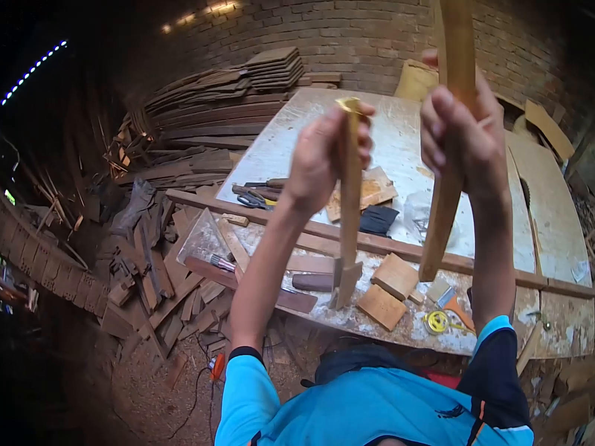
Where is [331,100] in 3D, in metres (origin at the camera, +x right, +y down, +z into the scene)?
(0.170, -0.691, 1.143)

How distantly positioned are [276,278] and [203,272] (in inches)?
20.91

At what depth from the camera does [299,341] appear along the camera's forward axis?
1232 mm

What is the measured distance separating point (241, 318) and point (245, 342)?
3.8 centimetres

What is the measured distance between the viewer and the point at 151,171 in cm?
255.9

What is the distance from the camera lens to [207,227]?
0.811m

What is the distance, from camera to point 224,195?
2.832 ft

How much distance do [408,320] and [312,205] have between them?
47.1 centimetres

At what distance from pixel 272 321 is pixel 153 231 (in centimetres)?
125.2

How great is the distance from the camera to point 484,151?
0.348ft

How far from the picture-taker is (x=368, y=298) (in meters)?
0.538

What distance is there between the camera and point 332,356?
0.412m

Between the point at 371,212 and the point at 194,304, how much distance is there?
1.305 metres

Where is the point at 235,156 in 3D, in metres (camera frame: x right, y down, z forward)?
(-0.586, -0.616, 2.018)

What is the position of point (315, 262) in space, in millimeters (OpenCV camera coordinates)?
(53, 115, 665)

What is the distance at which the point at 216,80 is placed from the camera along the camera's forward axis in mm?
2049

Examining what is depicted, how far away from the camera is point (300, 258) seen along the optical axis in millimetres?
669
